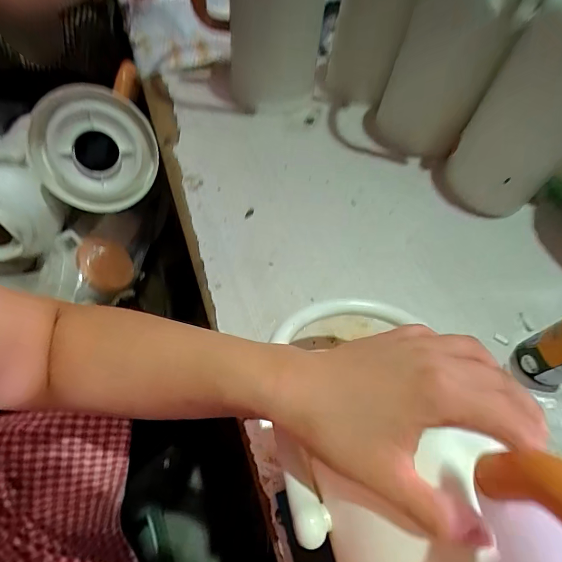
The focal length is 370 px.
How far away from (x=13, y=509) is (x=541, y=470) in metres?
0.463

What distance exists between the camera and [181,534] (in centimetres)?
92.6

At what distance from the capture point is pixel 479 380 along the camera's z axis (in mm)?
215

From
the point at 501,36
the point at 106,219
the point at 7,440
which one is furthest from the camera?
the point at 106,219

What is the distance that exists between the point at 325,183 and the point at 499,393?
1.614ft

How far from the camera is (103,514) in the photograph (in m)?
0.447

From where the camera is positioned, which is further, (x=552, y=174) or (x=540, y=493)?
(x=552, y=174)

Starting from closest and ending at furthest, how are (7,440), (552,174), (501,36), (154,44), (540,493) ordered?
1. (540,493)
2. (7,440)
3. (501,36)
4. (552,174)
5. (154,44)

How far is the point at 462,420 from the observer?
20.0cm

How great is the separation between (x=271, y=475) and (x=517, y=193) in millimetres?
546

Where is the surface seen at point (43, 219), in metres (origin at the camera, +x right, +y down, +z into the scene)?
(-0.394, -0.102, 0.615)

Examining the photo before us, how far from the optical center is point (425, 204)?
596 millimetres

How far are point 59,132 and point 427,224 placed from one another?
0.571 meters

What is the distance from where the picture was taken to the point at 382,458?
0.193 metres

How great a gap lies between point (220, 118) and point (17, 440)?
59.3 cm

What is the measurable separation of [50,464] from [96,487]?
5.9cm

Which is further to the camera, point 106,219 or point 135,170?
point 106,219

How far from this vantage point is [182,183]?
2.017 ft

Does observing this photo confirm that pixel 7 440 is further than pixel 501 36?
No

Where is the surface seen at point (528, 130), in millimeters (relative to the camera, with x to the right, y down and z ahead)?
(339, -207, 508)

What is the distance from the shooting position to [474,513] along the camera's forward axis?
7.14 inches

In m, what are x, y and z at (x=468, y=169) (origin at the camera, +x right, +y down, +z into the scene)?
(0.290, -0.172, 0.572)

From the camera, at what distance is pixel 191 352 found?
0.867 feet
